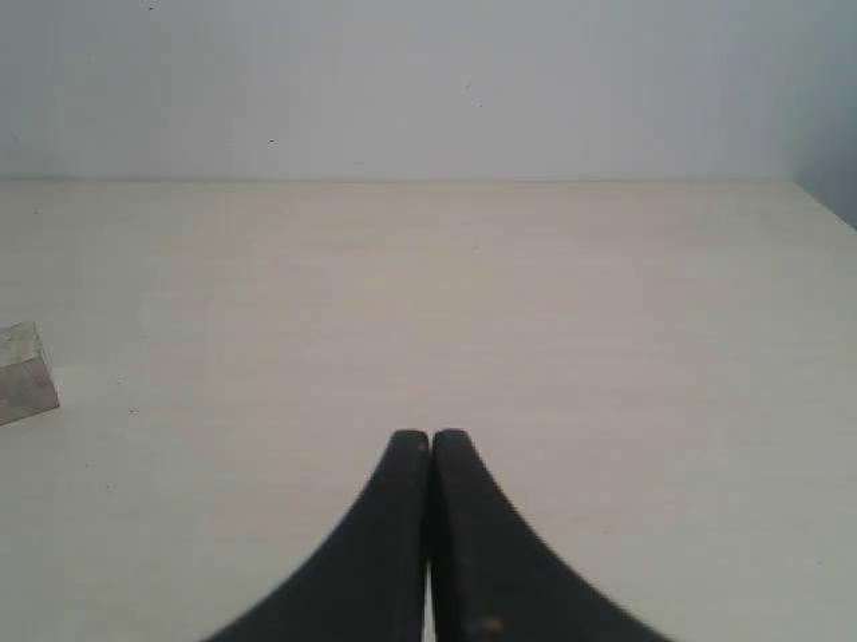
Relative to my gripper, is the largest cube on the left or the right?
The answer is left.
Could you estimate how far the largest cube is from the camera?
Looks like 38.3cm.
